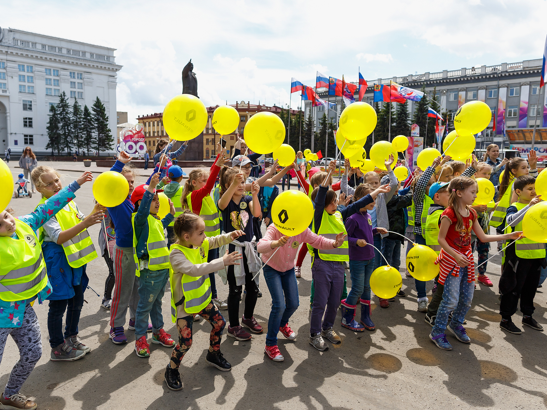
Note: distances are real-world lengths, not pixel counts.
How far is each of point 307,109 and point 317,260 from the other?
7182 cm

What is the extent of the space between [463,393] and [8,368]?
3.95 m

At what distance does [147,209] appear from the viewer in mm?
3537

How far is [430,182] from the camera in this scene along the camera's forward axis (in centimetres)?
521

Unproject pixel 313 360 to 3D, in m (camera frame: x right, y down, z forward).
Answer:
(0.38, 1.49, 3.71)

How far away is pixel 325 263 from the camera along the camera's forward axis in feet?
12.7

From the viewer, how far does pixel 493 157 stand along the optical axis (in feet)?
25.0

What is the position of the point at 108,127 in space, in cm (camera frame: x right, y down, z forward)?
(-2944, -1377, 6787)

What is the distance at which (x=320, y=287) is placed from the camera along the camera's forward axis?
3840 mm

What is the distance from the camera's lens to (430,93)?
67.1 m

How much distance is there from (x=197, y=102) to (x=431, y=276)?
310 cm

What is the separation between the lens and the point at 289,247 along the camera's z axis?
144 inches

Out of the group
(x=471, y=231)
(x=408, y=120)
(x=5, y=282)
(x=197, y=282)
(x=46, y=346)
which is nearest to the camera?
(x=5, y=282)

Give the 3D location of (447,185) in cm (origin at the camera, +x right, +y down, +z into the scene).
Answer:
(198, -22, 444)

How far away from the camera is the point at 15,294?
104 inches

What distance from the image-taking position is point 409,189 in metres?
5.41

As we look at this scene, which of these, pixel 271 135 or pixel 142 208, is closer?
pixel 142 208

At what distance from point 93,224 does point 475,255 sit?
7.11m

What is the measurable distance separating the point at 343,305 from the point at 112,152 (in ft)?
246

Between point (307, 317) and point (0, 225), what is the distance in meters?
3.34

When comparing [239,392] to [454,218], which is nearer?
[239,392]

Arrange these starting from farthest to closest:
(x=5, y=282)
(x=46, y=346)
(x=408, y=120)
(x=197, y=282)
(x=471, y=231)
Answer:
(x=408, y=120), (x=471, y=231), (x=46, y=346), (x=197, y=282), (x=5, y=282)

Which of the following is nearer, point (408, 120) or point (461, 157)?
point (461, 157)
